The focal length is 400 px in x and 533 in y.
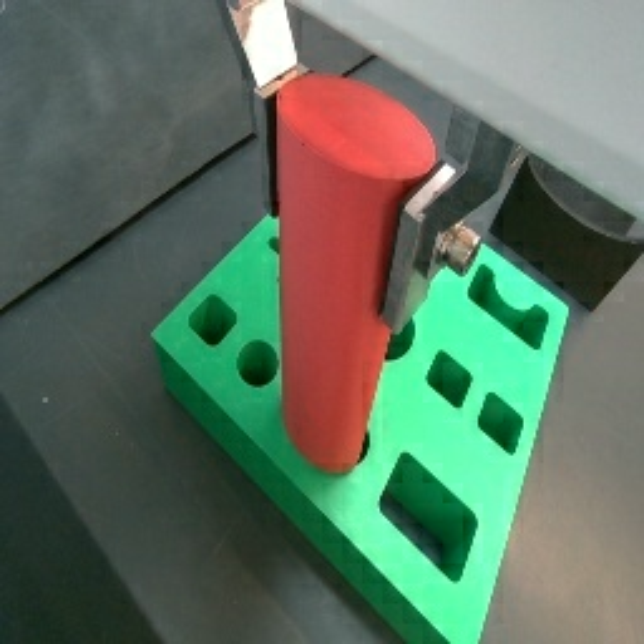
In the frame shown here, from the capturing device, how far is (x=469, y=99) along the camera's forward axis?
7.3cm

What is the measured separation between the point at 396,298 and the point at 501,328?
207mm

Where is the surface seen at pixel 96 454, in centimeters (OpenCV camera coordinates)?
(-14.7, 6.5, 26.3)

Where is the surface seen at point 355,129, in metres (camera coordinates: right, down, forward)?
(0.013, -0.045, 0.121)

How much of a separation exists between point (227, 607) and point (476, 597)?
14.2 centimetres

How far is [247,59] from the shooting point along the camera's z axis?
12.5 cm

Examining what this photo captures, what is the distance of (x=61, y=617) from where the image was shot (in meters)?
0.22

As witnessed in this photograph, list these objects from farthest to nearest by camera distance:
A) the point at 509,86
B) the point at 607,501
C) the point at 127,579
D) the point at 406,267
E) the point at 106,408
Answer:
the point at 607,501, the point at 106,408, the point at 127,579, the point at 406,267, the point at 509,86

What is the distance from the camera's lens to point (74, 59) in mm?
319

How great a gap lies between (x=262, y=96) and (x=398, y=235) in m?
0.06

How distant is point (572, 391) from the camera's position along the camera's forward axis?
0.35 meters

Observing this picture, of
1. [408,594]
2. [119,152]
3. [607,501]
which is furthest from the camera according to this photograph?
[119,152]

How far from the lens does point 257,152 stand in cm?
43.7

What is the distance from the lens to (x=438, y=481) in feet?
0.78

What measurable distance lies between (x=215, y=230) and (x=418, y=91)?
35.2 centimetres

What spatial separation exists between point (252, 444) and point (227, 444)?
3.8 cm

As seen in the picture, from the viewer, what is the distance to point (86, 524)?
0.24 m

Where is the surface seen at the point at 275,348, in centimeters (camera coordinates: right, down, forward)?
(-2.6, 1.2, 26.3)

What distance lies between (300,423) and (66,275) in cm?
24.9

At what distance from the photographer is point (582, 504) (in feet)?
0.97

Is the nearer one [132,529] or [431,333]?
[132,529]

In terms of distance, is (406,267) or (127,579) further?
(127,579)

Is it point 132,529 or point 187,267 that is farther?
point 187,267
